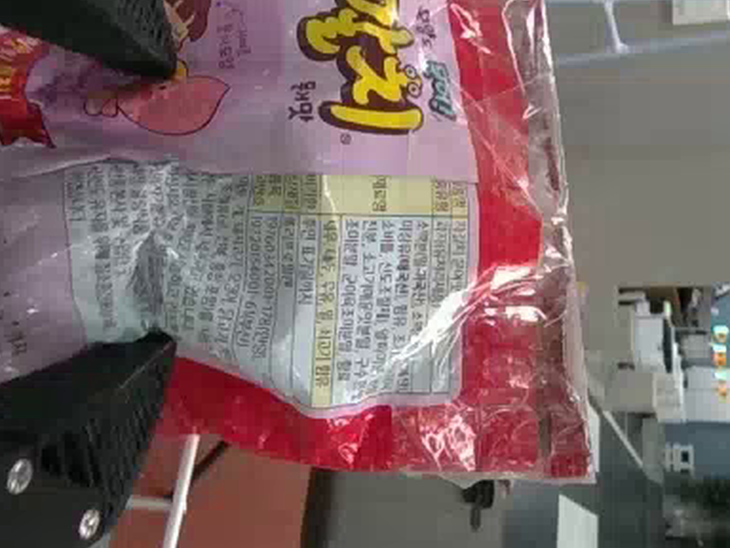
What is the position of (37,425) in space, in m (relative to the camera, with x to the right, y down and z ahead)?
(-0.054, 0.025, 0.132)

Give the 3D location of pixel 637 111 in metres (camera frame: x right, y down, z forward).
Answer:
(0.544, -0.324, 1.427)

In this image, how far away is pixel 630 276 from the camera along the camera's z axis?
2.046m

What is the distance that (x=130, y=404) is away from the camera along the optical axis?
157 millimetres

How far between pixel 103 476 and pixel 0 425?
0.025 metres

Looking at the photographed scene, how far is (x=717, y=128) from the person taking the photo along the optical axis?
135.4 cm

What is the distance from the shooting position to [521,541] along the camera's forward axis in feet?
15.711

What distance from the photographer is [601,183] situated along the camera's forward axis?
1.585 meters

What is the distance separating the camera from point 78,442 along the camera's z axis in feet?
0.459

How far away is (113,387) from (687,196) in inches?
63.97

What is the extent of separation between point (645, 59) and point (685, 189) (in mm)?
304

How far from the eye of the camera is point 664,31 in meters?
1.436

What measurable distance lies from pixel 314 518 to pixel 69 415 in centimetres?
78.5

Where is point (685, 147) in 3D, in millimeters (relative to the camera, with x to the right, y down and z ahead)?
(627, -247, 1396)

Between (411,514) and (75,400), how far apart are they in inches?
38.89

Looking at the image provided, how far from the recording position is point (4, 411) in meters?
0.135

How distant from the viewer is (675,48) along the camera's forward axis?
4.569 ft
